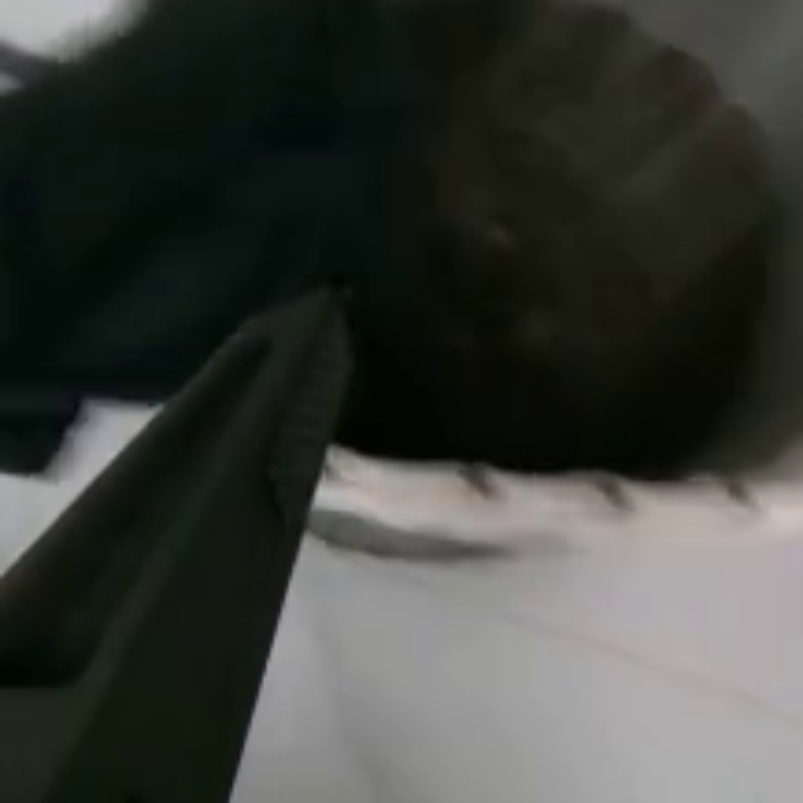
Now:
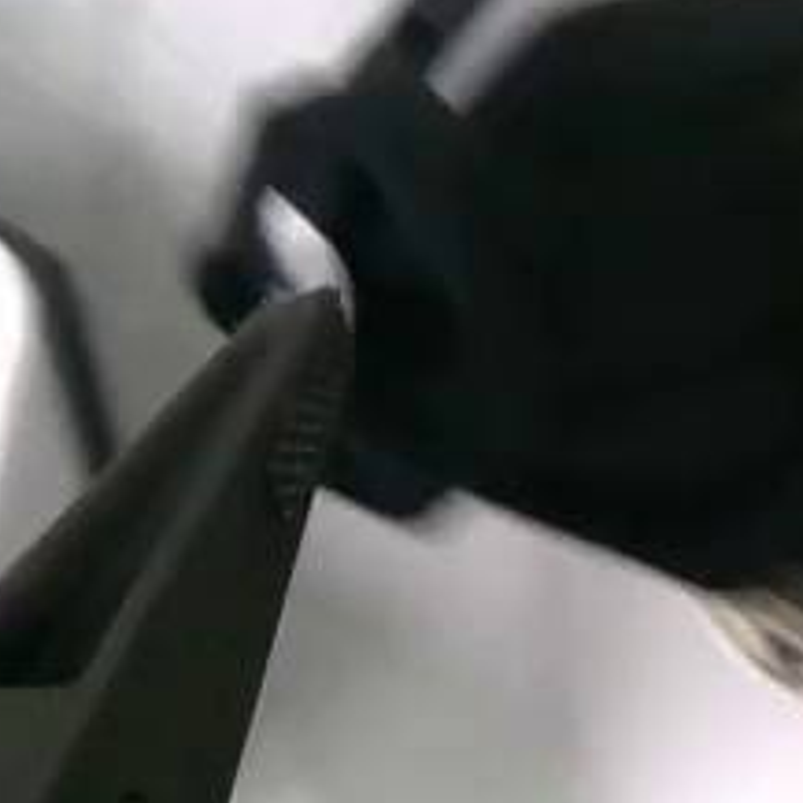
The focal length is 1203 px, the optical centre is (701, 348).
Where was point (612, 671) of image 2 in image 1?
[403, 738]
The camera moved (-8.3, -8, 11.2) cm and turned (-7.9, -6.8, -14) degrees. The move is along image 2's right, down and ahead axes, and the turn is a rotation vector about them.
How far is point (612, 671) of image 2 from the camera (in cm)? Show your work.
Same point in image 1: (403, 738)
Lens distortion: small
Without the rotation = (403, 738) rotated by (7.9, 6.8, 14) degrees = (496, 494)
Shift in y = 494 − 671 = -177 px
Pixels from centre = 494 − 348 = 146 px
Depth = (focal length × move down − pixels from centre × move ahead) / shift = (1203 × (-8) − 146 × 11.2) / (-177) = (-9624 − 1635.2) / (-177) = -11259.2 / (-177) = 63.6 cm
